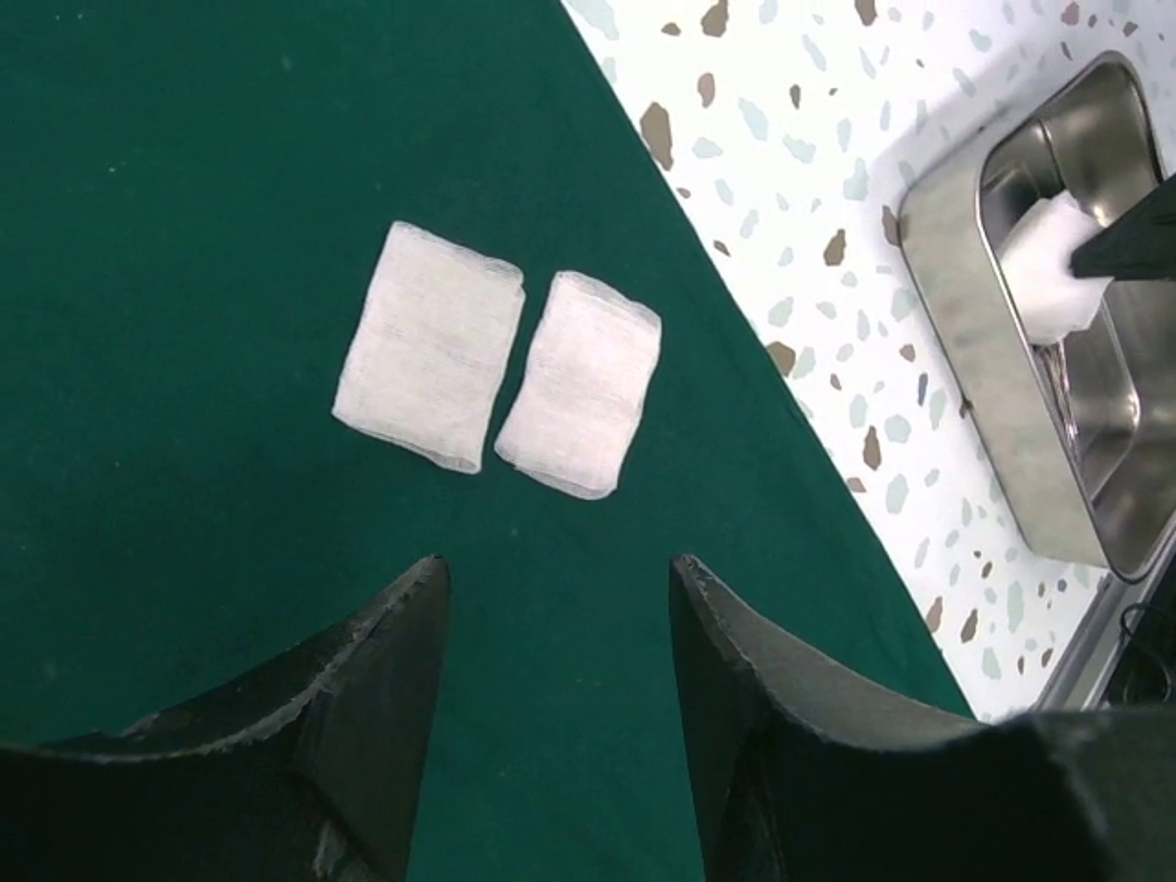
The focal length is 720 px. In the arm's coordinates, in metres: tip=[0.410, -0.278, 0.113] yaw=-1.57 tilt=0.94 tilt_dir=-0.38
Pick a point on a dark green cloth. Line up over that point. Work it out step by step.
Dark green cloth: pixel (214, 160)
Where the gripper would land: (440, 524)
Gap right in the picture ≈ -0.065 m
Gap up in the picture ≈ 0.104 m
Picture right, in the arm's axes = (cos(yaw), sin(yaw)) = (cos(-1.57), sin(-1.57)) = (0.001, -1.000)
Picture up, in the arm's axes = (-sin(yaw), cos(yaw)) = (1.000, 0.001)
Move = gap right × picture right + gap up × picture up = -0.065 × (0.001, -1.000) + 0.104 × (1.000, 0.001) = (0.104, 0.065) m
Target = tip + move = (0.410, -0.278) + (0.104, 0.065) = (0.514, -0.213) m
Length of the move = √(0.104² + 0.065²) = 0.123 m
Lined up before the move (within 0.02 m)? 0.123 ≥ 0.02, so no
